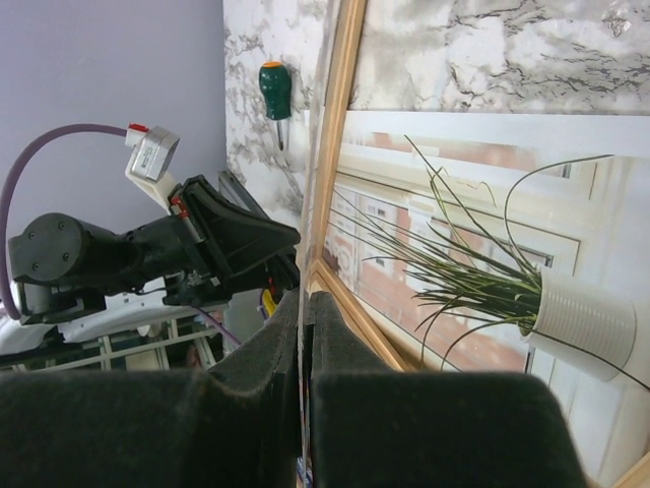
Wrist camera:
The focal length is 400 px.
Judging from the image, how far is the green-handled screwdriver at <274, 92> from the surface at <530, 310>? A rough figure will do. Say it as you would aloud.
three hundred forty-six millimetres
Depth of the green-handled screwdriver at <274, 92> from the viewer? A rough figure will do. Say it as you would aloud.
four hundred thirty-eight millimetres
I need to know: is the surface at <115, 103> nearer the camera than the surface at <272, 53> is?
no
